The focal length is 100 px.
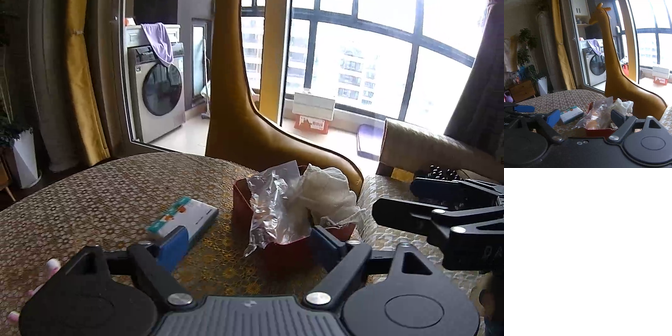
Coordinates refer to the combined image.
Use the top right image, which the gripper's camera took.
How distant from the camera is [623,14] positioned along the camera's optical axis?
2.376 feet

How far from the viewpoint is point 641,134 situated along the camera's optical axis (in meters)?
0.055

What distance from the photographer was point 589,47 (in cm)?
185.9

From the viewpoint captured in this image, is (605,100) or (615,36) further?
(615,36)

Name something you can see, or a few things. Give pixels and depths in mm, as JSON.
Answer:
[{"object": "bag", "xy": [598, 113], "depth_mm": 357}, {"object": "tissue pack", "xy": [571, 114], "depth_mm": 453}, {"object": "cloth", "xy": [624, 106], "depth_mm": 313}, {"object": "red box", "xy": [598, 131], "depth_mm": 290}, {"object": "wooden cabinet", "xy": [522, 89], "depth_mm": 1539}, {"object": "potted plant", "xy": [527, 51], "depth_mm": 1568}]

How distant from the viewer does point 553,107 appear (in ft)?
1.916

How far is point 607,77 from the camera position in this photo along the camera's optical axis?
0.904 metres

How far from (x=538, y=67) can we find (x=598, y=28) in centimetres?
163.7

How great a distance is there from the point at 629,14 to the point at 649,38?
1.583 m

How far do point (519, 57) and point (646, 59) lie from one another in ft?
9.404

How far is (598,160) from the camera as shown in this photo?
0.122 feet

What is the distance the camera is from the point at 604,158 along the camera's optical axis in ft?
0.125

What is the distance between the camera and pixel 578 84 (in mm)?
1894

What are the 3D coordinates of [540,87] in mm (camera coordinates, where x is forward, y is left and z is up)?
(1769, 953, -61)

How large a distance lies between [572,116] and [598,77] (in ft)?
5.681

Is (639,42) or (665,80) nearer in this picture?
(665,80)

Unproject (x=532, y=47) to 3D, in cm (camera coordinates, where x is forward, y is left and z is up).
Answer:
(160.4, 109.9, 75.8)

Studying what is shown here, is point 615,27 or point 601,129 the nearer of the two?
point 601,129
